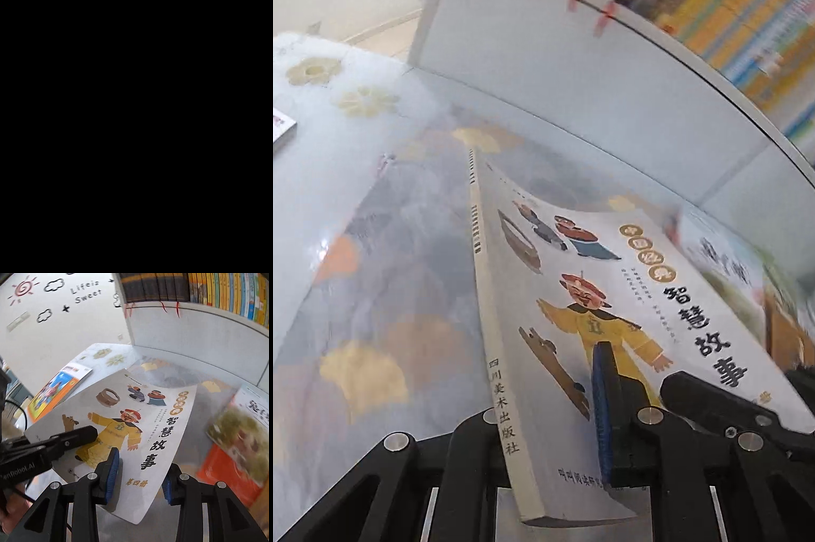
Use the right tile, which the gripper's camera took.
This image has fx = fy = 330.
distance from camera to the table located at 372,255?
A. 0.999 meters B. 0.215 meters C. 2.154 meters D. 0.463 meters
B

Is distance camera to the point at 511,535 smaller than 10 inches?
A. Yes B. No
A

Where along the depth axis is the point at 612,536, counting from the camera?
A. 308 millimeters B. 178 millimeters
B

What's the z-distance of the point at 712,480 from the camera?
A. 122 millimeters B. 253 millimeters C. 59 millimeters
C

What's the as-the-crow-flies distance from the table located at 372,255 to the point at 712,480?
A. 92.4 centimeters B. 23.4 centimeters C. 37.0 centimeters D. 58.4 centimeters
B

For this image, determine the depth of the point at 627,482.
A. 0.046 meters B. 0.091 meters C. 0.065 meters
C

